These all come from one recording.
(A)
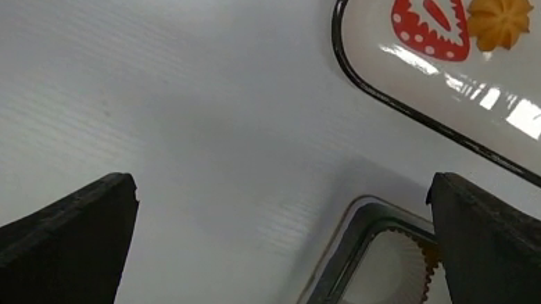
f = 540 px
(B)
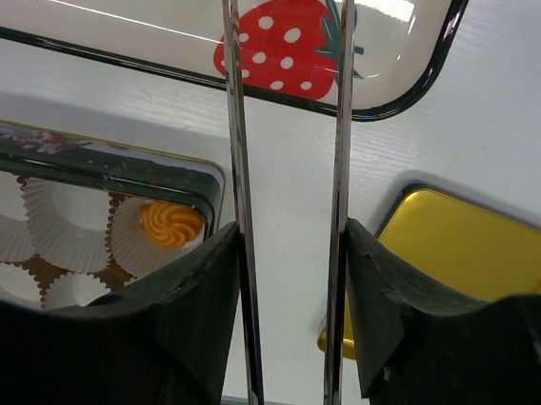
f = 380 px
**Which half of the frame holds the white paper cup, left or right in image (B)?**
Left.

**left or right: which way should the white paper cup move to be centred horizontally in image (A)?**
Left.

